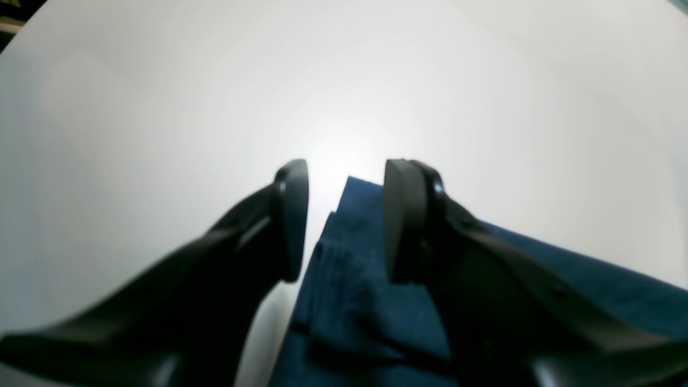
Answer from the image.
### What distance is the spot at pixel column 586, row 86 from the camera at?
28.3 centimeters

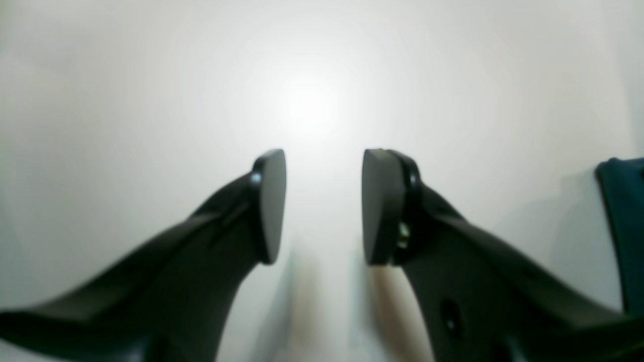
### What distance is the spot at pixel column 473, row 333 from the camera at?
6.2 centimeters

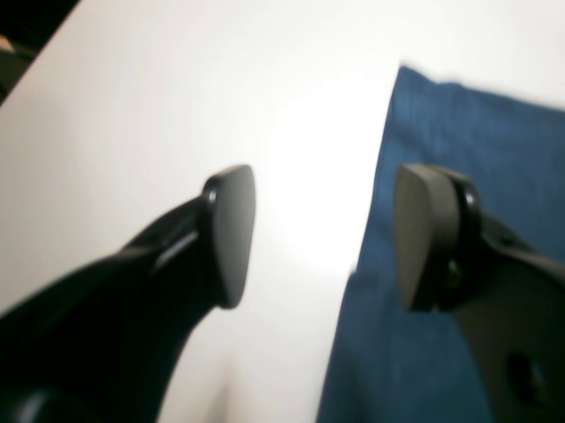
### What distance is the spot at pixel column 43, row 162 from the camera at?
28.0 centimeters

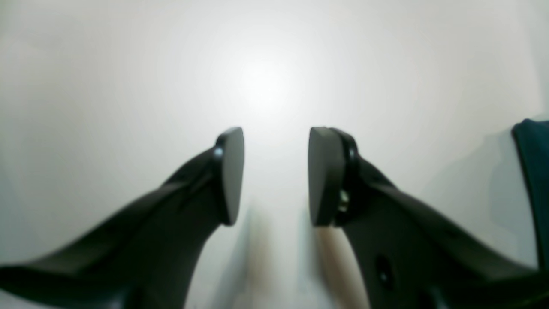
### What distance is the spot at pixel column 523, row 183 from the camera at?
15.7 centimeters

